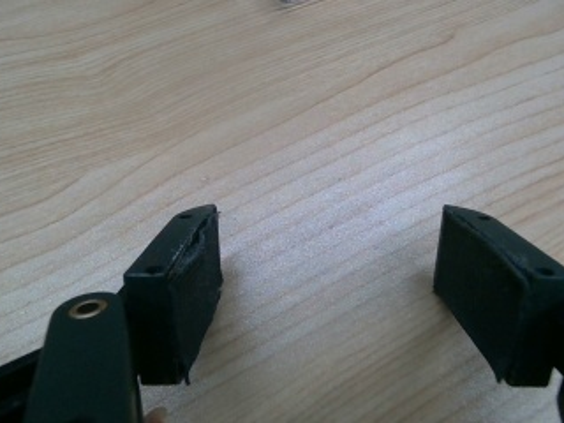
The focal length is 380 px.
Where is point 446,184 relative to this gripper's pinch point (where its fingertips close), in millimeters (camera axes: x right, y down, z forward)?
(40, -15, 9)

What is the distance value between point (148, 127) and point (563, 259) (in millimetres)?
138

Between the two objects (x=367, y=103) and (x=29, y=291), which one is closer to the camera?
(x=29, y=291)

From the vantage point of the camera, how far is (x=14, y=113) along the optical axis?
0.14m

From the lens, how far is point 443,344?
97mm

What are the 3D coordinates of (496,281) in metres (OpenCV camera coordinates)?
(0.038, 0.012, 0.067)

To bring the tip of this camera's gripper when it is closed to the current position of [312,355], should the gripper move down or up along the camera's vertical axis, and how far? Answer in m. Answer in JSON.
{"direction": "down", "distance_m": 0.030}

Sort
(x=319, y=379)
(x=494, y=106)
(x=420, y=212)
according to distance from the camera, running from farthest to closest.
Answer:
(x=494, y=106)
(x=420, y=212)
(x=319, y=379)

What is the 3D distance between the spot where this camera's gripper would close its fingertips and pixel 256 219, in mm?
21

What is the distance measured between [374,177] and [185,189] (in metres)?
0.06

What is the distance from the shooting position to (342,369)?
95mm

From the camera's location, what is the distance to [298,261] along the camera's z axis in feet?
0.36

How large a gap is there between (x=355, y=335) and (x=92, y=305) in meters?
0.06

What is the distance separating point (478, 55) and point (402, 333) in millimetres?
120

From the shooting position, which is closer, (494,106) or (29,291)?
(29,291)

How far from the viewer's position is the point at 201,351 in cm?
9.8

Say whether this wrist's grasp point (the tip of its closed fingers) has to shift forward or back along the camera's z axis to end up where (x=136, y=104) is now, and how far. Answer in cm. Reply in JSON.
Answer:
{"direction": "forward", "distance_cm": 2.9}

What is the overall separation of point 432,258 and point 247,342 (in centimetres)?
5.7

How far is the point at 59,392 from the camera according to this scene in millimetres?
48

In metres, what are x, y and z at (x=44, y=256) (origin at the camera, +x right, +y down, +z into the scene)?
(-0.069, 0.013, 0.111)

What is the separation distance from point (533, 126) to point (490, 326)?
0.322 ft

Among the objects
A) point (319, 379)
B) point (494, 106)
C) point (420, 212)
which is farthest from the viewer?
point (494, 106)

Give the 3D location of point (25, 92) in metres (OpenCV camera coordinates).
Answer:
(-0.097, -0.045, 0.146)

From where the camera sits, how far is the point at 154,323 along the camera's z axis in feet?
0.21

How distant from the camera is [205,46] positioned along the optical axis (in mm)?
158

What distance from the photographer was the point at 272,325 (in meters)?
0.10

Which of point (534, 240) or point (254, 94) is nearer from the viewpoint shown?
point (534, 240)
